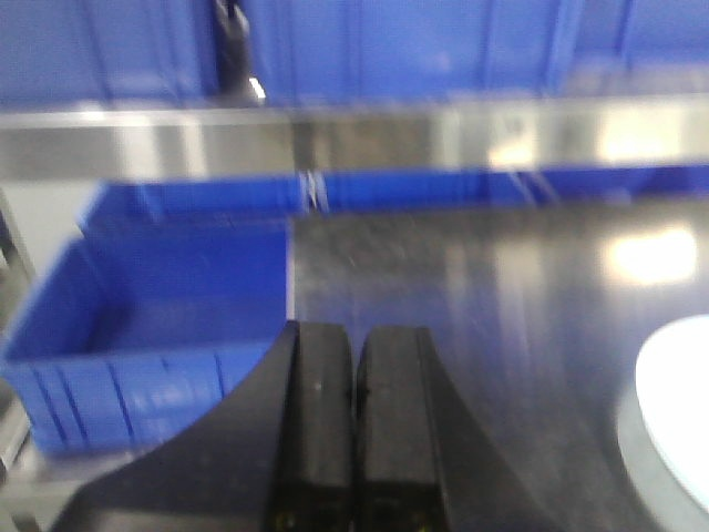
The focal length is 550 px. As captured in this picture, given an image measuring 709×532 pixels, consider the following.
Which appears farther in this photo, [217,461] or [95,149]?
[95,149]

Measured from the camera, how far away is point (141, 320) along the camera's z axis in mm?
1097

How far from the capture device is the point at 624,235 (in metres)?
0.502

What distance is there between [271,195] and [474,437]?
4.522 ft

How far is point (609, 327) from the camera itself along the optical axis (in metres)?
0.401

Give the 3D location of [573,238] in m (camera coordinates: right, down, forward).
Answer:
(0.210, -0.002, 0.499)

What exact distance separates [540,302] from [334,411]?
369 millimetres

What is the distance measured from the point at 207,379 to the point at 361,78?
497 mm

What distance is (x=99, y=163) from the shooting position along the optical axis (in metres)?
0.493

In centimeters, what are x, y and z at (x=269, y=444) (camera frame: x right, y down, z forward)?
(-1.0, 2.7, 7.3)

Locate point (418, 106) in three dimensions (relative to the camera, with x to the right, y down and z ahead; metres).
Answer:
(0.071, -0.124, 0.506)

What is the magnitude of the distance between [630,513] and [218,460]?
287mm

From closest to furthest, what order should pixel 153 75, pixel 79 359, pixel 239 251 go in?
pixel 153 75 → pixel 79 359 → pixel 239 251

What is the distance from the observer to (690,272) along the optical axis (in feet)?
1.485

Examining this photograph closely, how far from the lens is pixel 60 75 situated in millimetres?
481

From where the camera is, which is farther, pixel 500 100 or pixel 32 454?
pixel 32 454

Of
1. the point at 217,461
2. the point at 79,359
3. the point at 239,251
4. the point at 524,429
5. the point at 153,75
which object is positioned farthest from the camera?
the point at 239,251

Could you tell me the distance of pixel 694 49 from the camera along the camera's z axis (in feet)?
1.960

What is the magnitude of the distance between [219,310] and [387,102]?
27.95 inches

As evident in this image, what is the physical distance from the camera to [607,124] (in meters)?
0.512

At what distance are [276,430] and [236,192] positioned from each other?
135.6 centimetres

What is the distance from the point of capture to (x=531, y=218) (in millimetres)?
532
